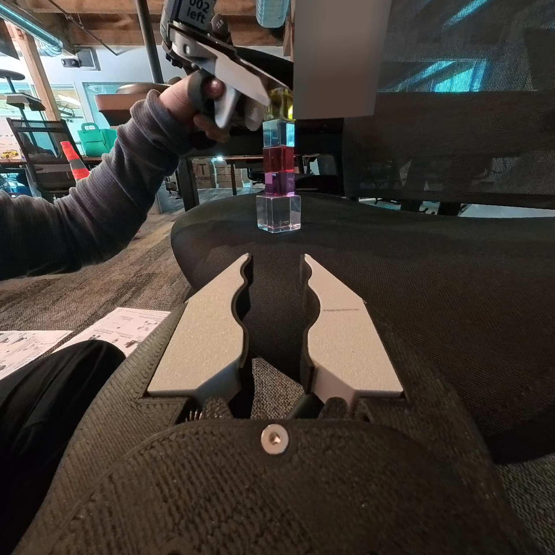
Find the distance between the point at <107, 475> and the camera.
4.5 centimeters.

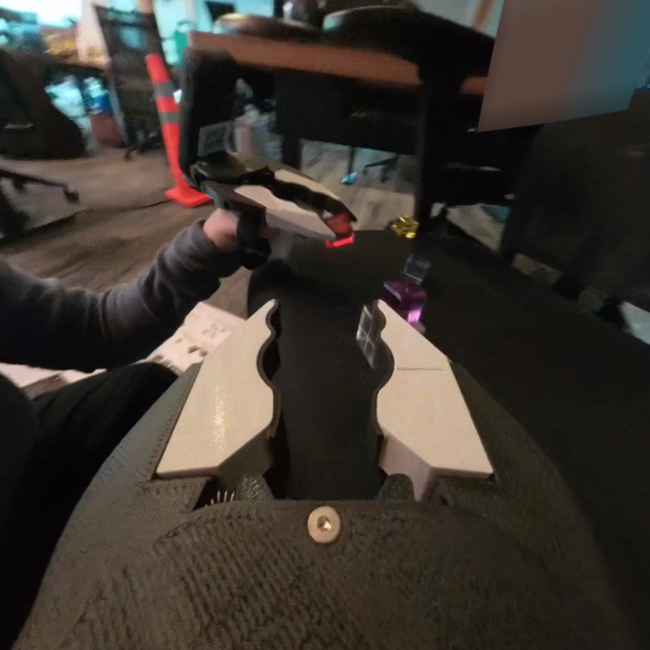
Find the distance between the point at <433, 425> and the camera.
7.2 centimeters.

